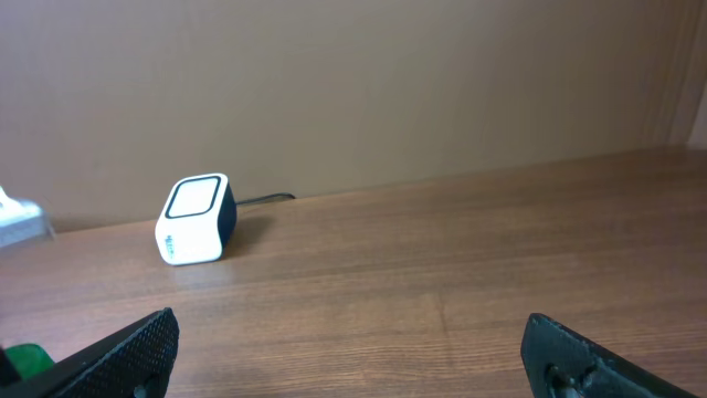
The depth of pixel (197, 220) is 481 mm.
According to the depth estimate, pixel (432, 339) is 313 mm from the camera.
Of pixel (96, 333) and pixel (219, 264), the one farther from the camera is pixel (219, 264).
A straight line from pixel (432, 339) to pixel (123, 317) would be 349 mm long.
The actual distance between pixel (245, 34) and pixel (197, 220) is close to 279 mm.
